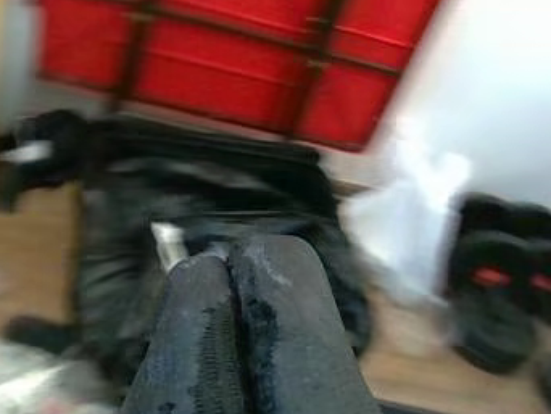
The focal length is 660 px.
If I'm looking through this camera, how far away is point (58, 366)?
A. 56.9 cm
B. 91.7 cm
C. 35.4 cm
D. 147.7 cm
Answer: B
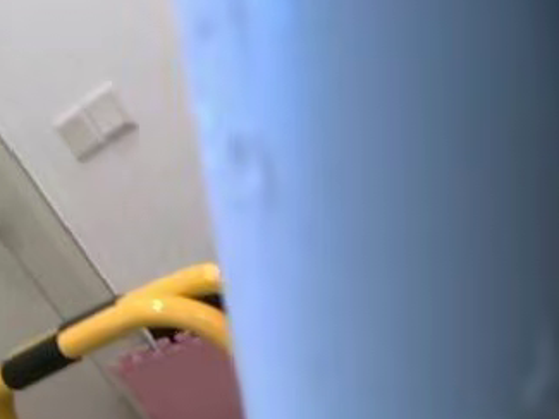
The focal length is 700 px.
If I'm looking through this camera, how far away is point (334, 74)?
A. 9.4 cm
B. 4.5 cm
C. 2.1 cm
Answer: B
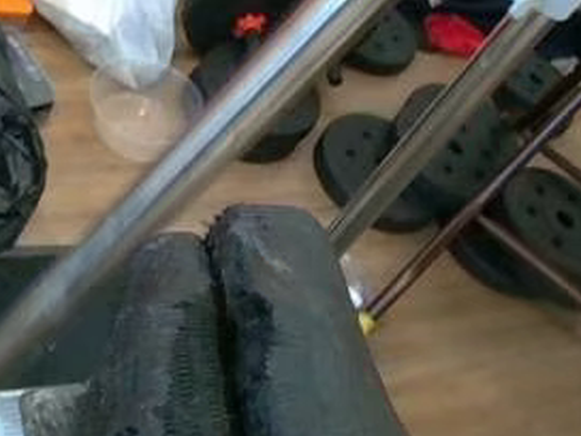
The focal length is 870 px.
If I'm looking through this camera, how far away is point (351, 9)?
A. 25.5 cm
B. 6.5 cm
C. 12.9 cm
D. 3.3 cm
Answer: A
